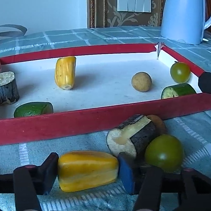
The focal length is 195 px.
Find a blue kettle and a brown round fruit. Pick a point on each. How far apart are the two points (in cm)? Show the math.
Blue kettle: at (185, 9), depth ≈ 50.3 cm
Brown round fruit: at (141, 81), depth ≈ 26.0 cm
Gap in the image plane ≈ 36.6 cm
Depth gap = 50.3 − 26.0 = 24.3 cm
Total distance = √(gap in the image plane² + depth gap²) = √(36.6² + 24.3²) = 43.9 cm
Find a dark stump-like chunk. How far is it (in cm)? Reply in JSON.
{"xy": [5, 88], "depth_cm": 23.0}
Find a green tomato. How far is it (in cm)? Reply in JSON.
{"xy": [164, 152], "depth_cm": 14.3}
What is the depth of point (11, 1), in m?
0.612
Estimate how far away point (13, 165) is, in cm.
16.5
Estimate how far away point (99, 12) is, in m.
0.706
